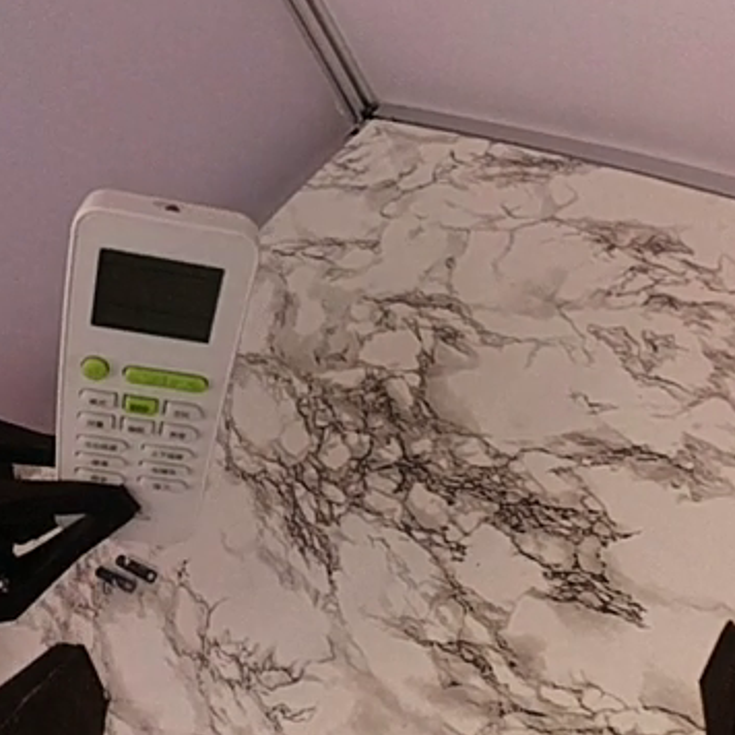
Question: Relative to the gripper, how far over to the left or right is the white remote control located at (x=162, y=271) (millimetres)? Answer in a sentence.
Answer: The left/right gap between the gripper fingers and the white remote control located at (x=162, y=271) measures 67 millimetres to the left.

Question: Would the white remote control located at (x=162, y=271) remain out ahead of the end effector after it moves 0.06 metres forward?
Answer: yes

